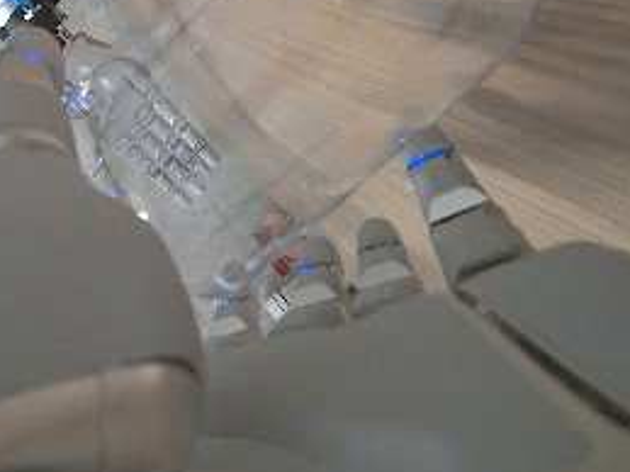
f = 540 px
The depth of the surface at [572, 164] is 18.8 centimetres.
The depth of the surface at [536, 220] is 23.4 centimetres.
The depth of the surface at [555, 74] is 16.3 centimetres.
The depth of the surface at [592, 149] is 17.6 centimetres.
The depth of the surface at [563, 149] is 18.5 centimetres.
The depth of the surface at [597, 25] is 14.0 centimetres.
